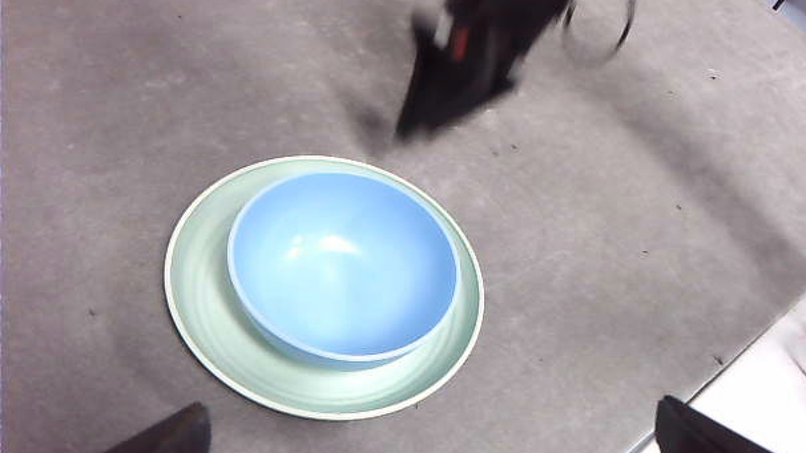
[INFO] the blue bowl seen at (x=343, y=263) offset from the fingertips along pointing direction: 28.6 cm
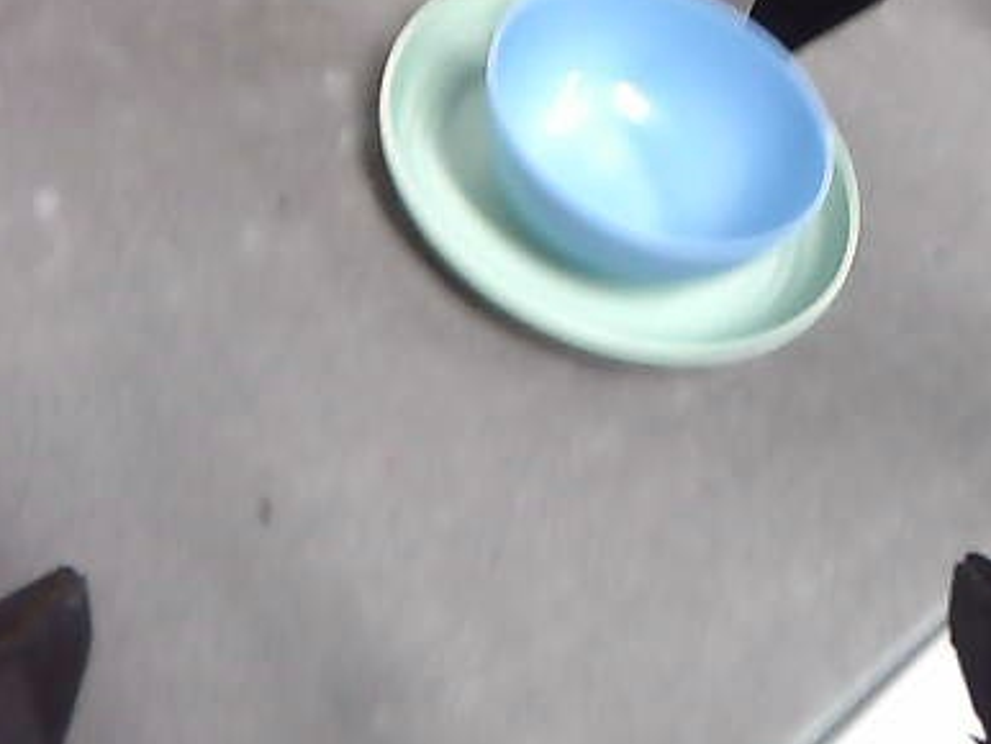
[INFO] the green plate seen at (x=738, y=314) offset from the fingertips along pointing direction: 32.8 cm
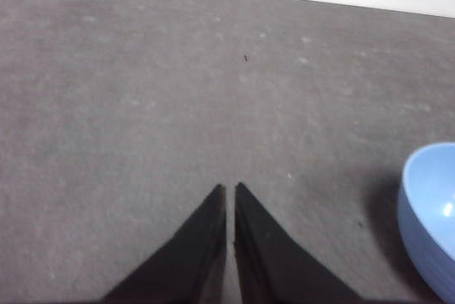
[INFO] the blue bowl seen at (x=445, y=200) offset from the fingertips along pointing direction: 13.3 cm
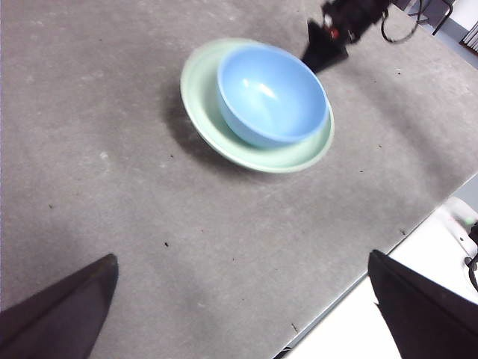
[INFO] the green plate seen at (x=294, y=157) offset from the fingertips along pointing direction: 31.5 cm
